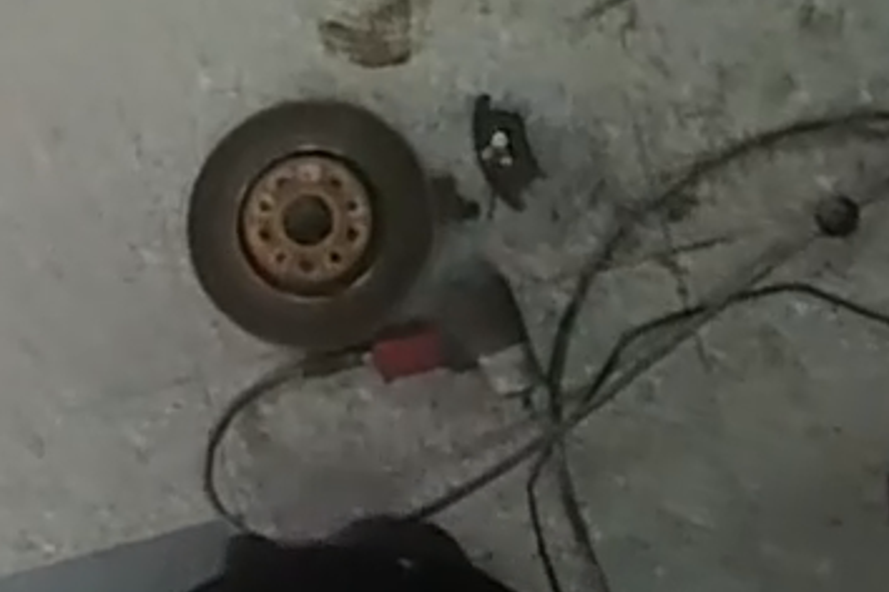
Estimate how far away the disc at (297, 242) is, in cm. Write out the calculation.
Edge pixels: (312, 99), (312, 354)
Real span: about 30.3 cm
Span in the image = 354 - 99 = 255 px
Focal length: about 1520 px
Depth = focal length * real span / span in the image = 1520 * 30.3 / 255 = 180.6 cm
